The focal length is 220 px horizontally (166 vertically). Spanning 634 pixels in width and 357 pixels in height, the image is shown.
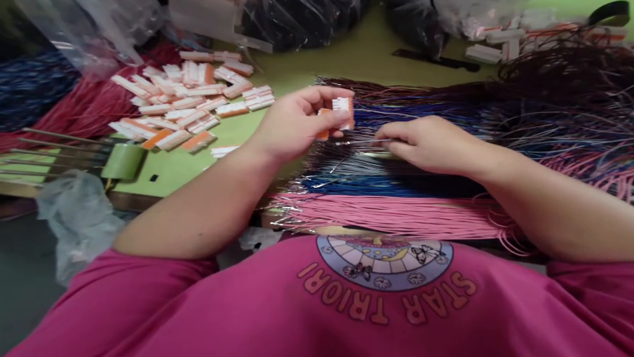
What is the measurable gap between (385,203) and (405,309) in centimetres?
14.7

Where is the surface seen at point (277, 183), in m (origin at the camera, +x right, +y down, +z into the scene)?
(-0.052, 0.009, 0.322)

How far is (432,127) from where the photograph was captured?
0.19 meters

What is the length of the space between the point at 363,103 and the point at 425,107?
0.316 feet

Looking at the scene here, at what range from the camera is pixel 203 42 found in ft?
1.24

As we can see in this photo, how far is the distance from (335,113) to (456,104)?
8.24 inches

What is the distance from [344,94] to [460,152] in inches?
5.57

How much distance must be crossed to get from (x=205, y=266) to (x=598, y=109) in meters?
0.50

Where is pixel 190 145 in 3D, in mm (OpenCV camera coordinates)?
(-181, -65, 351)

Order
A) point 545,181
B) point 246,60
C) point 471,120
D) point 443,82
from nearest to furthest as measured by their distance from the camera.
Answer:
point 545,181, point 471,120, point 443,82, point 246,60

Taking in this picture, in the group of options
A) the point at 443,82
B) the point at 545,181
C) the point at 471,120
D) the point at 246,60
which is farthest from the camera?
the point at 246,60

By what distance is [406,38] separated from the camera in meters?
0.32

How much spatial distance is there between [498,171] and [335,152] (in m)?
0.20

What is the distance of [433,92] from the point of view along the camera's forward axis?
0.974ft

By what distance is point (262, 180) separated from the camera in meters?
0.26

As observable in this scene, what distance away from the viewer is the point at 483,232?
0.26m

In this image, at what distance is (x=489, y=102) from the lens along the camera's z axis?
0.28 meters

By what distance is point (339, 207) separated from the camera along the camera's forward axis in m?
0.30

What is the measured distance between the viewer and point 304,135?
0.22 metres

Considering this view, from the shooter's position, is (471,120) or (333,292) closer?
(333,292)

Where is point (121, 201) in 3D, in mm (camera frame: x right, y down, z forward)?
(-275, 40, 376)

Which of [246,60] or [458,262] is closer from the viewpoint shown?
[458,262]
